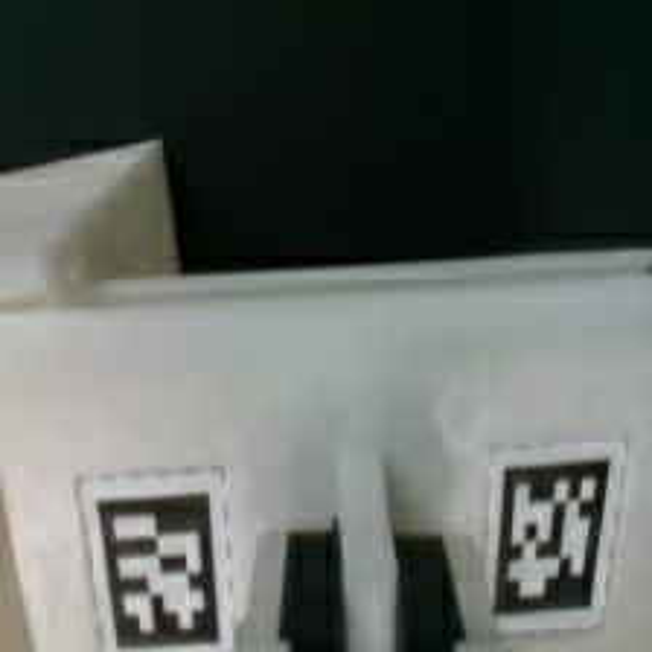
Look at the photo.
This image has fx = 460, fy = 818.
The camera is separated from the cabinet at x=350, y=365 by 9.9 centimeters.
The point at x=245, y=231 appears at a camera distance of 13.2 centimeters.
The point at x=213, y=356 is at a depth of 9.8 centimeters.
